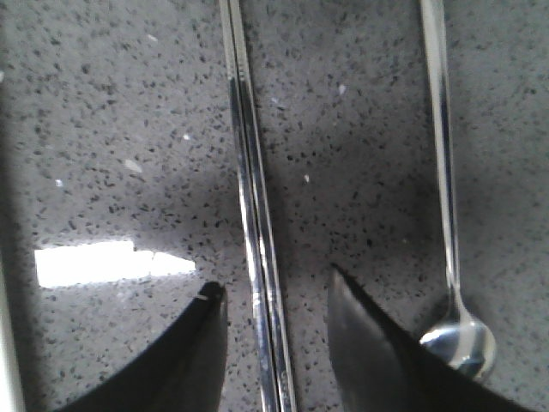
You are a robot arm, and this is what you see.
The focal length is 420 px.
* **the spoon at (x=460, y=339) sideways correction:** right by 7.6 centimeters
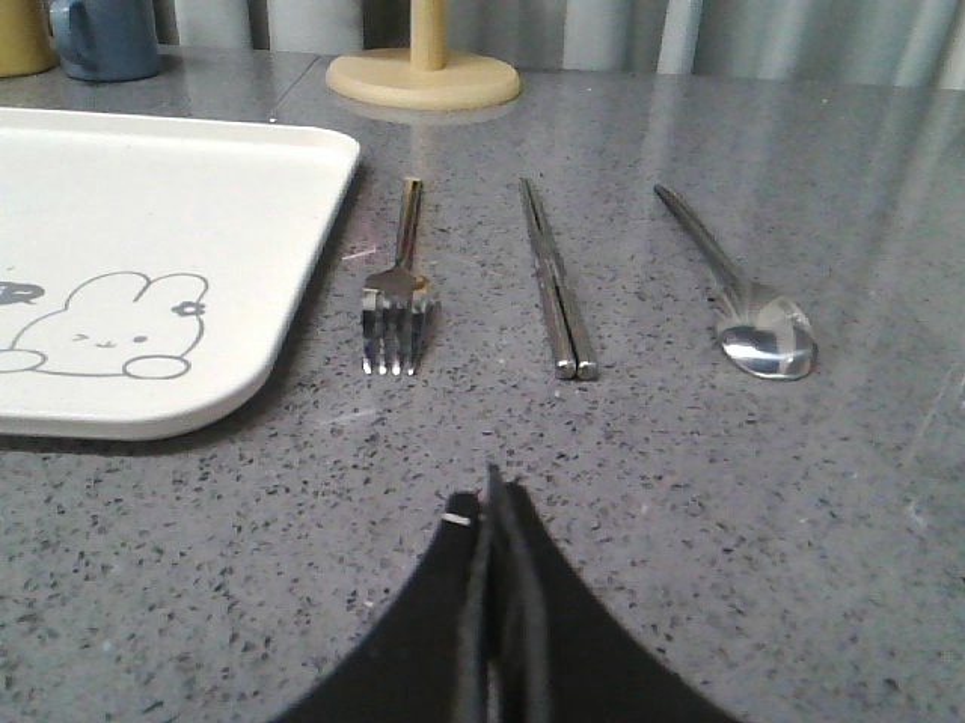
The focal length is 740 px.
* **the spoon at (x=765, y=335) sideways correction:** right by 10.3 centimeters
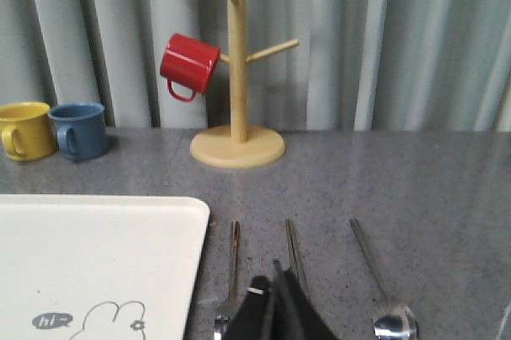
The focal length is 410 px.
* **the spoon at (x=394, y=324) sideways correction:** right by 10.2 centimeters
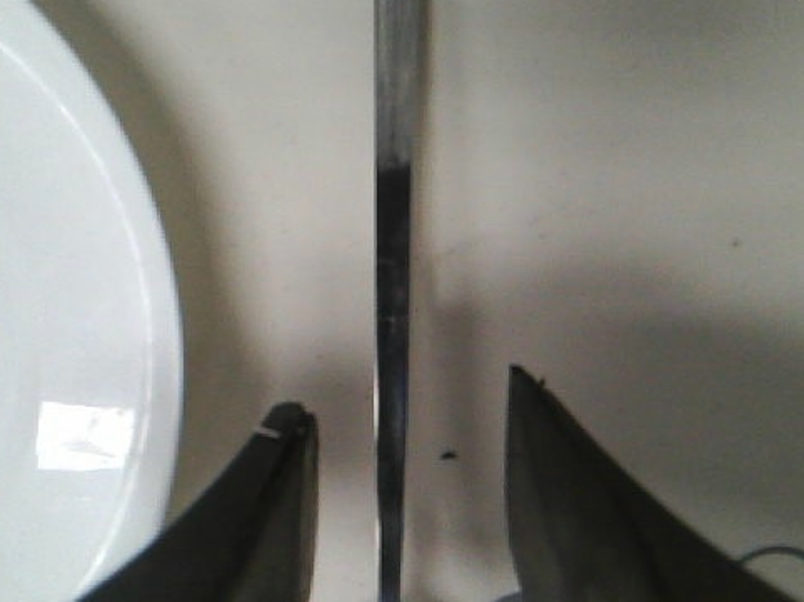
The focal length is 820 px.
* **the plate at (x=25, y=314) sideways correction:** left by 7.6 centimeters
